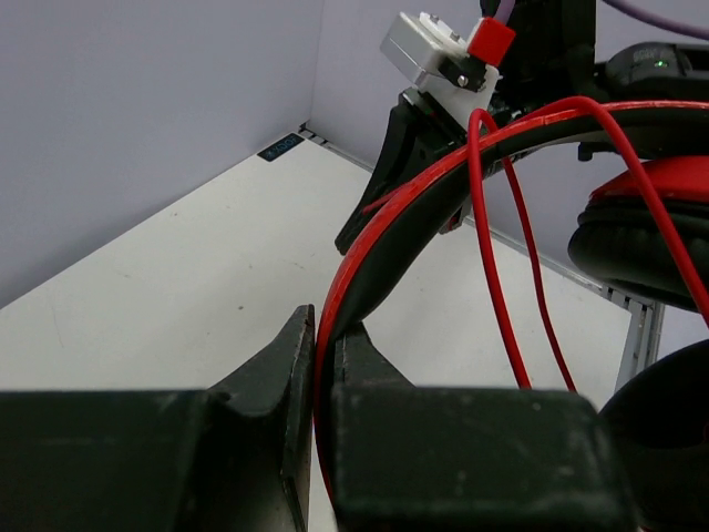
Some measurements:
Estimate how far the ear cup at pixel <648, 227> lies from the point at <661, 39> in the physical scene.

60.7 cm

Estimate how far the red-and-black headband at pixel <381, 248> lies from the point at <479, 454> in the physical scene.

8.8 cm

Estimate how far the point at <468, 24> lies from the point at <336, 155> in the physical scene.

31.9 cm

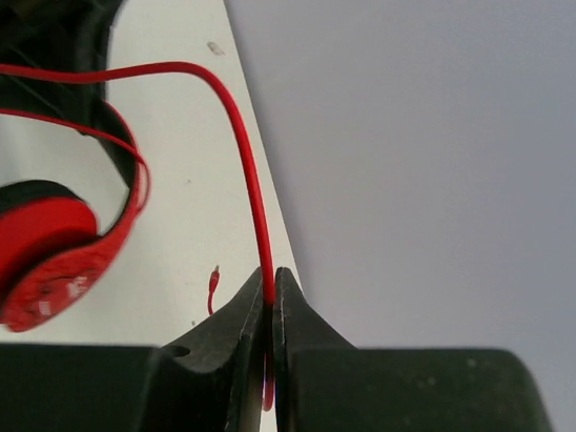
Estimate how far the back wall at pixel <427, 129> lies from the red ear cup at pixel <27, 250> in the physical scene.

47.6 cm

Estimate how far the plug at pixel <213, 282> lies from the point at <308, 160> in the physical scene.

25.3 cm

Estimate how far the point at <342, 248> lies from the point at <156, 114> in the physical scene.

34.9 cm

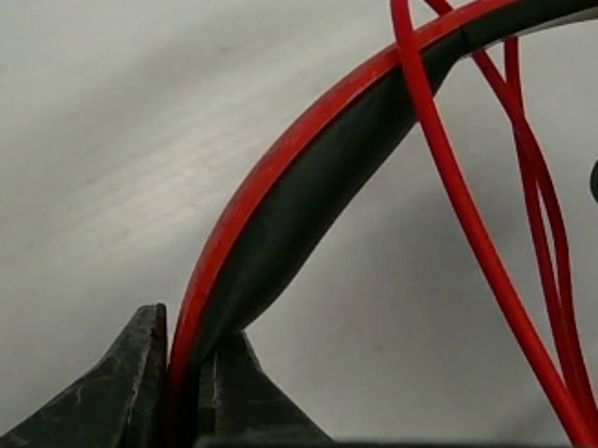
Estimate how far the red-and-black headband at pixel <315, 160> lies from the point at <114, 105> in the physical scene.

13.7 cm

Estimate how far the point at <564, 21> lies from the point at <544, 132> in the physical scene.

13.4 cm

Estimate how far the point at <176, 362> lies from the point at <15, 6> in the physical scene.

16.7 cm

